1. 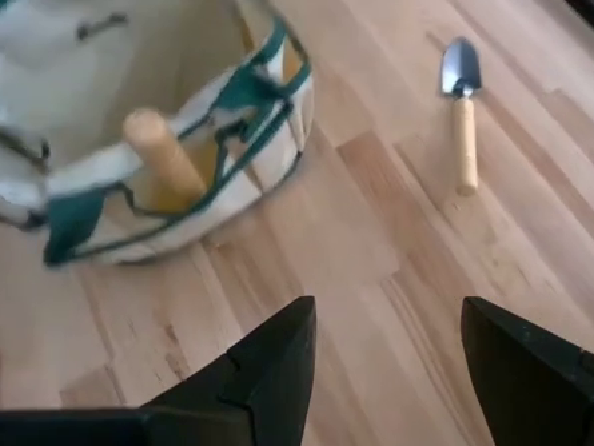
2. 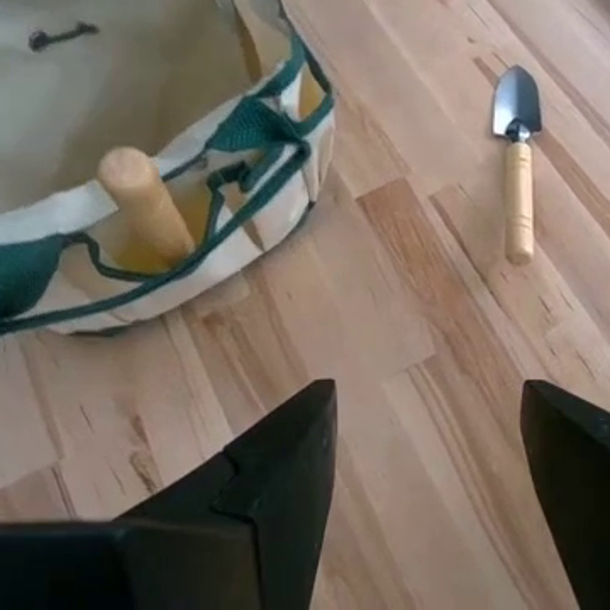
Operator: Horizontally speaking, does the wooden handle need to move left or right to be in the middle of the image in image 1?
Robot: left
